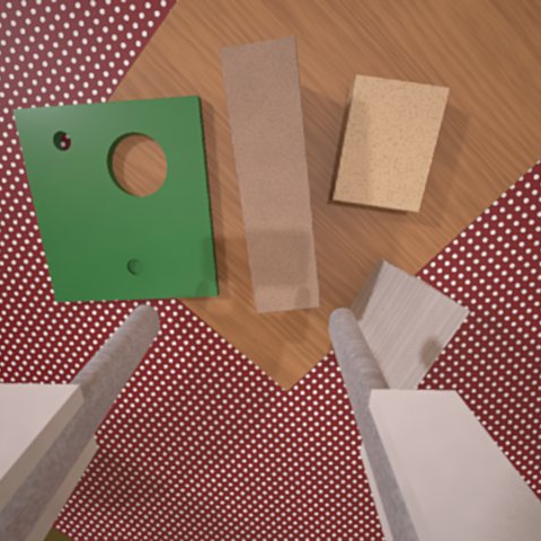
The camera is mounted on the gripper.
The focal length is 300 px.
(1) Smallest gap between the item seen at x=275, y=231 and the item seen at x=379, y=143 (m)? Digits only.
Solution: 0.02
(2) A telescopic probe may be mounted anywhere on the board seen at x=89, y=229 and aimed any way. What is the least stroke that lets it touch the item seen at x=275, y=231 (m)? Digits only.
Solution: 0.03
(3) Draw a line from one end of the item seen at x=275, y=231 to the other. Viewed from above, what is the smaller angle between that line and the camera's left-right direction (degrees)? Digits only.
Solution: 83
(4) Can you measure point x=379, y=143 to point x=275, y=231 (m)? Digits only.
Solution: 0.11
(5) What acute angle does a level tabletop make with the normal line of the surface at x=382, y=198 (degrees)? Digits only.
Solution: 90
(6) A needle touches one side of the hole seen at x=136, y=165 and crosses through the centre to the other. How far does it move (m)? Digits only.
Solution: 0.05
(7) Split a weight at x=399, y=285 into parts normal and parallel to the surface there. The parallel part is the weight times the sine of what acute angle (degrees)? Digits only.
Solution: 90
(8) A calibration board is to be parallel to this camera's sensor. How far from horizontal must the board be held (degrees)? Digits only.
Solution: 13
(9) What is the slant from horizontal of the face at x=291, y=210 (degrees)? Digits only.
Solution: 0
